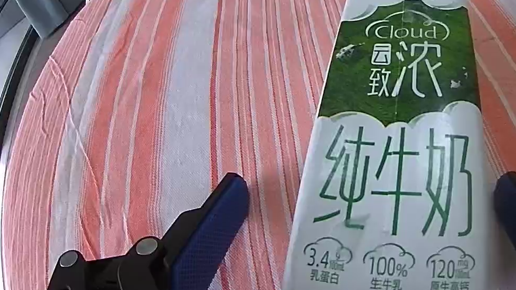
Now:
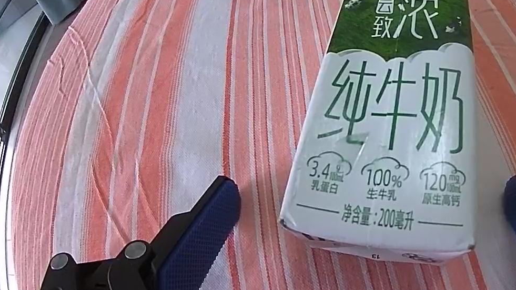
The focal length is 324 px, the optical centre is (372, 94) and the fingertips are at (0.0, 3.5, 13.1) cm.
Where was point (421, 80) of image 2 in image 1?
[425, 150]
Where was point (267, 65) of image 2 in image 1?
[254, 110]
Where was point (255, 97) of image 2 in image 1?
[243, 147]
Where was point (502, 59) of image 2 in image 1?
[505, 97]
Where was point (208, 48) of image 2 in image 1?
[190, 89]
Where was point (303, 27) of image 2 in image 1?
[291, 65]
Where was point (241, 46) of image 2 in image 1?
[225, 87]
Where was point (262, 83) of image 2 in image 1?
[249, 132]
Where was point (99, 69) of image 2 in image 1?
[80, 109]
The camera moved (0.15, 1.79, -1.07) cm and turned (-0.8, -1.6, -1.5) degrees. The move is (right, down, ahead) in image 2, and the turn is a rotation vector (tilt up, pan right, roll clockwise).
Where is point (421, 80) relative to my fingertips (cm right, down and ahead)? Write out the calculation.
Match in image 1: (425, 150)
Lens distortion: small
Corrected for the turn = (425, 150) rotated by (0.8, 1.6, 1.5) degrees = (433, 147)
Shift in y = 147 − 80 = 67 px
Pixels from centre = 147 − 94 = 53 px
Depth = (focal length × move down − pixels from centre × move ahead) / shift = (324 × 1.79 − 53 × (-1.07)) / 67 = (579.96 − (-56.71)) / 67 = 636.67 / 67 = 9.5 cm
Right of the camera = (x − centre x) × depth / focal length = (421 − 372) × 9.5 / 324 = 1.4 cm
Down from the camera = (y − centre y) × depth / focal length = (80 − 94) × 9.5 / 324 = -0.4 cm
From the fingertips = (right, down, depth) − fingertips = (1.4, -0.4, 9.5) − (0.0, 3.5, 13.1) = (1.4, -3.9, -3.6) cm
Is that point where the fingertips would close? no
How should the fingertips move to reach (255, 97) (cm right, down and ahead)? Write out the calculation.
Match in image 1: (243, 147)
Lens distortion: too large to triangulate
Depth ≈ 13.7 cm
Right of the camera ≈ -5.2 cm
Down from the camera ≈ 0.1 cm
From the fingertips = (right, down, depth) − fingertips = (-5.2, 0.1, 13.7) − (0.0, 3.5, 13.1) = (-5.2, -3.4, 0.6) cm
Is that point where the fingertips would close? no
